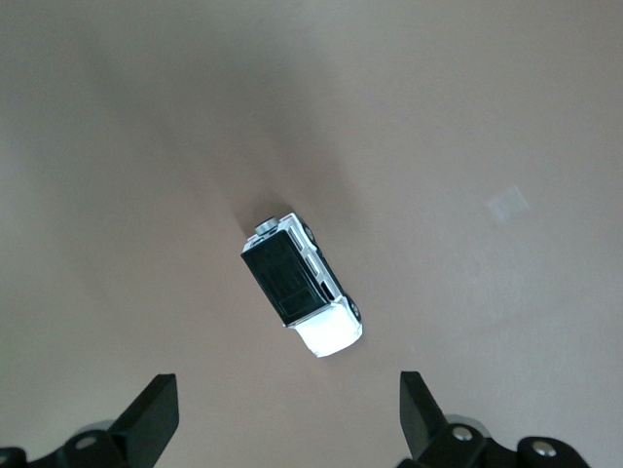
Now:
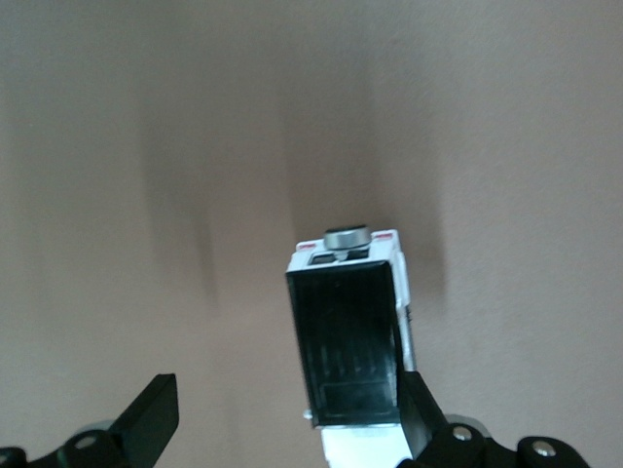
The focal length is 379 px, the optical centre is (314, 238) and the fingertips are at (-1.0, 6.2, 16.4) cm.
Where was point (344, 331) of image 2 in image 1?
[278, 271]
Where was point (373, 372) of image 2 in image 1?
[300, 285]
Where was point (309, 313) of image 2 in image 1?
[258, 269]
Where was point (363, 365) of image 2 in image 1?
[294, 284]
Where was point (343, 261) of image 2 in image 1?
[265, 238]
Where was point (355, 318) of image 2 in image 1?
[281, 262]
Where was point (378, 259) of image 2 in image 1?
[279, 230]
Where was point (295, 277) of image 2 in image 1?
[245, 254]
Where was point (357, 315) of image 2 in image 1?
[281, 261]
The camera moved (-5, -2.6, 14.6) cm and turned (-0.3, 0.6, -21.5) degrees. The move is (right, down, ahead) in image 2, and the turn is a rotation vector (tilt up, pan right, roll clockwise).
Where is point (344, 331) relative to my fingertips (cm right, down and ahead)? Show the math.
Match in image 1: (278, 271)
Lens distortion: small
Corrected for the turn = (278, 271) rotated by (0.3, -0.6, 21.5) degrees = (265, 253)
Parallax in x = 265 - 344 = -79 px
Pixels from centre = 265 - 314 = -49 px
Depth = (focal length * move right - pixels from centre * move ahead) / parallax = (379 * (-5) - (-49) * 14.6) / (-79) = (-1895 - (-715.4)) / (-79) = -1179.6 / (-79) = 14.9 cm
Right of the camera = (x - centre x) * depth / focal length = (344 - 314) * 14.9 / 379 = 1.2 cm
Down from the camera = (y - centre y) * depth / focal length = (331 - 238) * 14.9 / 379 = 3.7 cm
Offset = (right, down, depth) - fingertips = (1.2, 3.7, 14.9) - (-1.0, 6.2, 16.4) = (2.2, -2.5, -1.5) cm
Between the fingers? no
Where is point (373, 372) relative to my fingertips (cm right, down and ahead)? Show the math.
Match in image 1: (300, 285)
Lens distortion: small
Corrected for the turn = (300, 285) rotated by (0.3, -0.6, 21.5) degrees = (280, 274)
Parallax in y = 274 - 372 = -98 px
Pixels from centre = 274 - 238 = 36 px
Depth = (focal length * move down - pixels from centre * move ahead) / parallax = (379 * (-2.6) - 36 * 14.6) / (-98) = (-985.4 - 525.6) / (-98) = -1511 / (-98) = 15.4 cm
Right of the camera = (x - centre x) * depth / focal length = (373 - 314) * 15.4 / 379 = 2.4 cm
Down from the camera = (y - centre y) * depth / focal length = (372 - 238) * 15.4 / 379 = 5.4 cm
Offset = (right, down, depth) - fingertips = (2.4, 5.4, 15.4) - (-1.0, 6.2, 16.4) = (3.4, -0.8, -1.0) cm
Between the fingers? maybe
